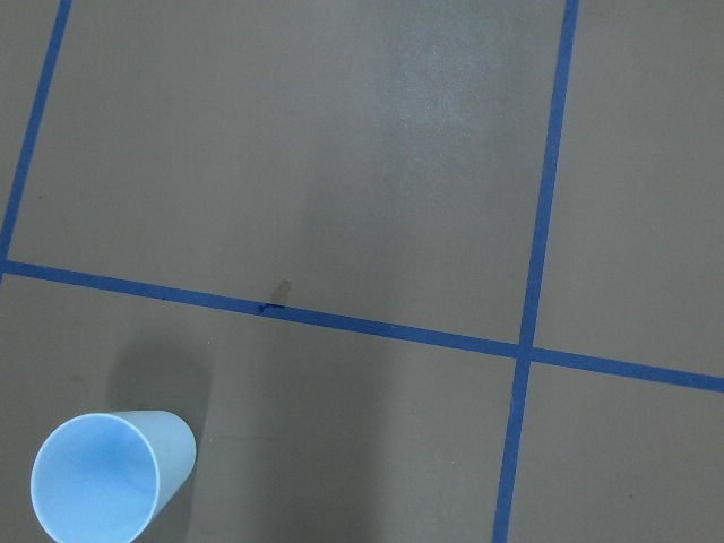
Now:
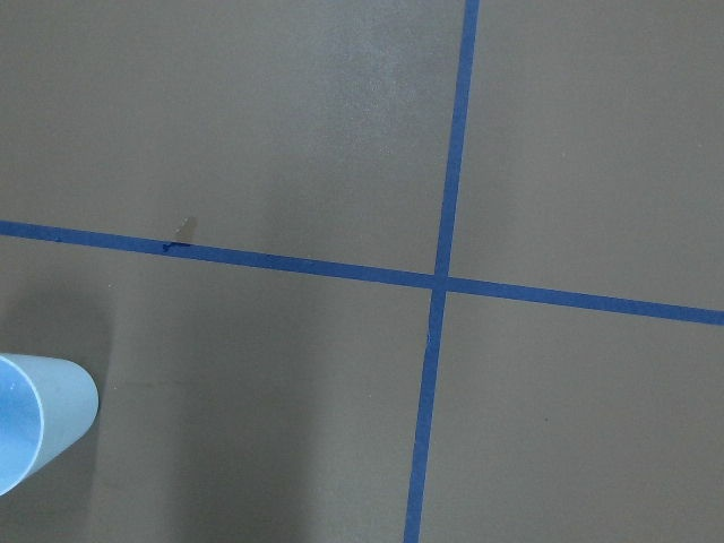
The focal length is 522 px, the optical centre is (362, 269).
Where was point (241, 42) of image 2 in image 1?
[336, 114]
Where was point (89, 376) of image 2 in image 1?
[189, 427]
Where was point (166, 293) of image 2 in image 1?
[261, 352]
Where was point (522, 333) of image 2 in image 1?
[607, 406]
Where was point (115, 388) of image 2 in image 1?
[211, 440]
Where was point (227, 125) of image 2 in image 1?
[322, 193]
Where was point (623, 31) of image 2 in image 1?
[717, 103]
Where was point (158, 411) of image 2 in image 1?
[250, 464]
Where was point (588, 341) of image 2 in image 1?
[676, 418]
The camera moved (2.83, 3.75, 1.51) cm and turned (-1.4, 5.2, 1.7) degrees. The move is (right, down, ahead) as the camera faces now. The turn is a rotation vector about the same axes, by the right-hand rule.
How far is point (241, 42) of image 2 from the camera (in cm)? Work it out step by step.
In image 1: (336, 114)
Lens distortion: small
With the camera's turn undone = (336, 114) rotated by (1.4, -5.2, -1.7) degrees = (283, 100)
Shift in y = 100 - 42 = 58 px
Pixels from centre = 100 - 269 = -169 px
Depth = (focal length * move down - pixels from centre * move ahead) / shift = (522 * 3.75 - (-169) * 1.51) / 58 = (1957.5 - (-255.19)) / 58 = 2212.69 / 58 = 38.1 cm
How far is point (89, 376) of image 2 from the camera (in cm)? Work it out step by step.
In image 1: (189, 427)
Lens distortion: small
With the camera's turn undone = (189, 427) rotated by (1.4, -5.2, -1.7) degrees = (141, 424)
Shift in x = 141 - 89 = 52 px
Pixels from centre = 141 - 362 = -221 px
Depth = (focal length * move right - pixels from centre * move ahead) / shift = (522 * 2.83 - (-221) * 1.51) / 52 = (1477.26 - (-333.71)) / 52 = 1810.97 / 52 = 34.8 cm
